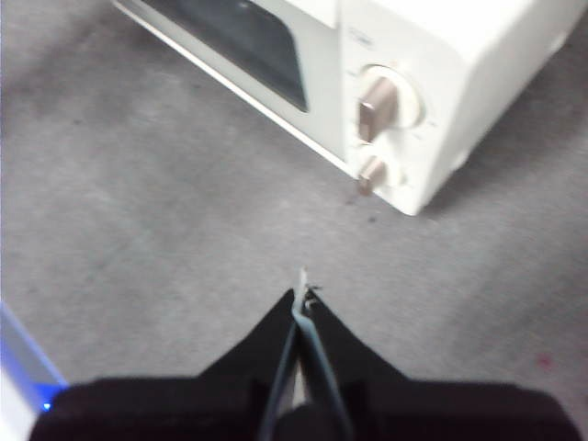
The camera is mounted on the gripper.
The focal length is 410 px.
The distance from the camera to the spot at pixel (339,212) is 345 mm.
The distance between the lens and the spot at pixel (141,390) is 55 mm.
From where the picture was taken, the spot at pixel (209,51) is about 340 mm away.
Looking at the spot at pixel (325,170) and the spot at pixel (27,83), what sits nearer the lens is the spot at pixel (325,170).
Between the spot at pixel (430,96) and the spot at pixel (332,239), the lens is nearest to the spot at pixel (430,96).
